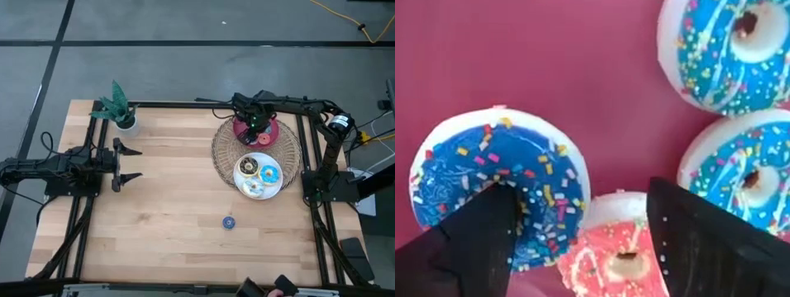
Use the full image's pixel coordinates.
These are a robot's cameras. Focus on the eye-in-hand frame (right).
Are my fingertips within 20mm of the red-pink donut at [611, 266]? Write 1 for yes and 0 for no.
0
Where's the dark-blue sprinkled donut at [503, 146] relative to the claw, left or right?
left
